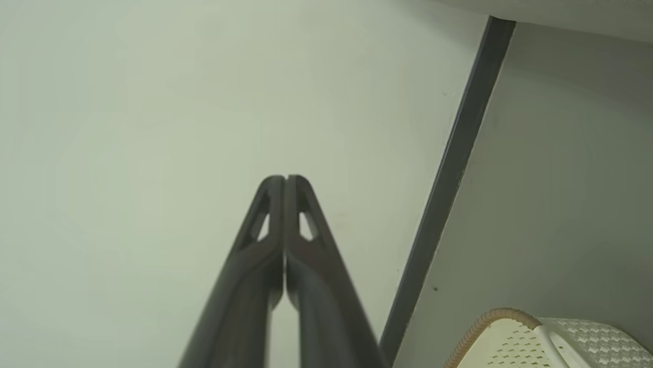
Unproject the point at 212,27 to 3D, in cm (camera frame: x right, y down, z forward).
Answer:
(-14.3, -19.5, 49.7)

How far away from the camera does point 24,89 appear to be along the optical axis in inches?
18.46

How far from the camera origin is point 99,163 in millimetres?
537

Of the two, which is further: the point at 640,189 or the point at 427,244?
the point at 427,244

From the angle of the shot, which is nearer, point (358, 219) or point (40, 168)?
point (40, 168)

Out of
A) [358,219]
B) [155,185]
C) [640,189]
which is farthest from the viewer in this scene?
[358,219]

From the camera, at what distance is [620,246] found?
46.6 cm

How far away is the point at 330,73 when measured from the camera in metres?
0.57

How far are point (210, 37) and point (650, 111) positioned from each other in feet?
1.65

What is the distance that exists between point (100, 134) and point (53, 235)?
0.583 ft

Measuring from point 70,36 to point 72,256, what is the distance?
1.066 feet

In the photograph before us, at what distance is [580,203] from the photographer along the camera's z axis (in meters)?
0.51

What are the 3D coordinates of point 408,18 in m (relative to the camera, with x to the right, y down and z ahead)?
(0.111, -0.227, 0.561)

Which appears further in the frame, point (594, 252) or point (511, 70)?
point (511, 70)

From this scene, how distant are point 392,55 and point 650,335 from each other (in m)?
0.44

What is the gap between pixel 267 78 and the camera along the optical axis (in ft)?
1.79

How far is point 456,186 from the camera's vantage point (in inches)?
28.15

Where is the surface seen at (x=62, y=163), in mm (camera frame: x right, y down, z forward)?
(-354, -28, 523)

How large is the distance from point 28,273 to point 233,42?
46.2cm

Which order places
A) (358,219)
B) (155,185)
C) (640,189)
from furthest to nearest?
(358,219) → (155,185) → (640,189)

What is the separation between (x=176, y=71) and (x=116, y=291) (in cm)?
37.6

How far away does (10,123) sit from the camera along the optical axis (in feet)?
1.58

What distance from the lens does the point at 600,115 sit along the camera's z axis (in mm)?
489
